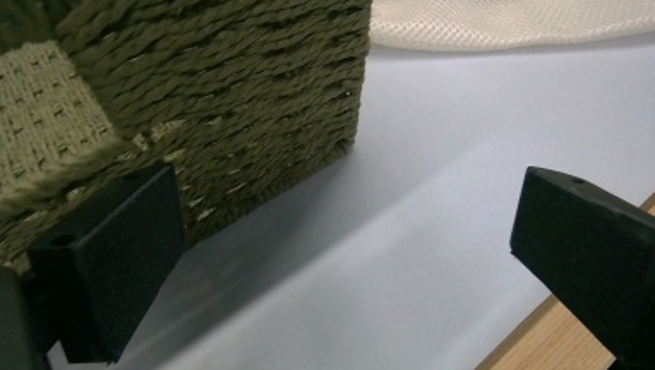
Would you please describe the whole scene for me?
A large olive-green item made of twisted cord, with a paler section, fills the upper left and casts a shadow on a smooth whitish surface. Off-white mesh fabric lies along the top right, and a light wooden surface shows at the lower right. Two dark gripper fingers reach in from the left and right sides.
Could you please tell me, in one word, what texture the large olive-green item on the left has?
Woven
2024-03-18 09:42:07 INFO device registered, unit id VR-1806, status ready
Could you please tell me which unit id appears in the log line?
The unit id in the log line is VR-1806.
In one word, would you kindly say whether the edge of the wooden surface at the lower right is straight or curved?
Straight
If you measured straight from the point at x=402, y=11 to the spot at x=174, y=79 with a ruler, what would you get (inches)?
6.8 inches
